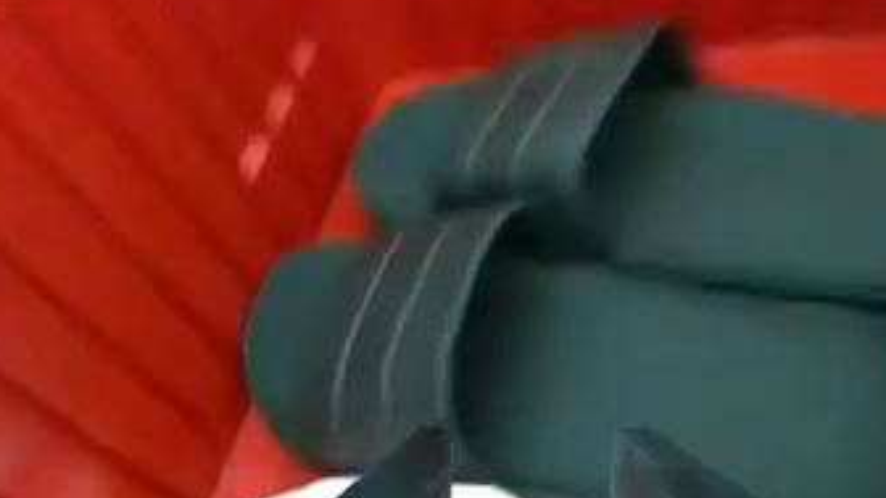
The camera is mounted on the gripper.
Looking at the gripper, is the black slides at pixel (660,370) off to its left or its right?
right
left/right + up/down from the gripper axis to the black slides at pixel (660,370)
Move 5.6 cm right and 5.7 cm down.
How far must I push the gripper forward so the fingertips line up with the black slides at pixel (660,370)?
15.9 cm ahead.
